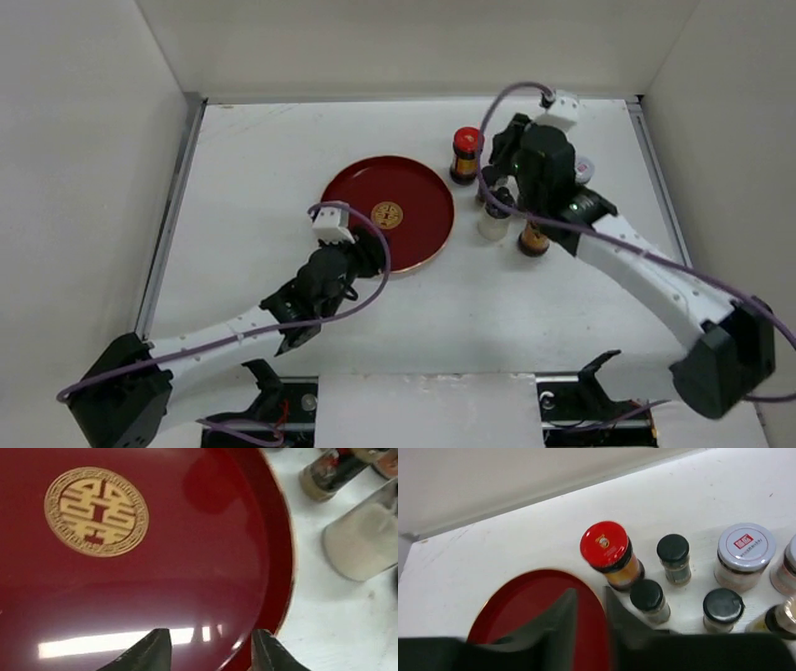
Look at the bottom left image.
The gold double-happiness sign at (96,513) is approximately 7.1 cm in width.
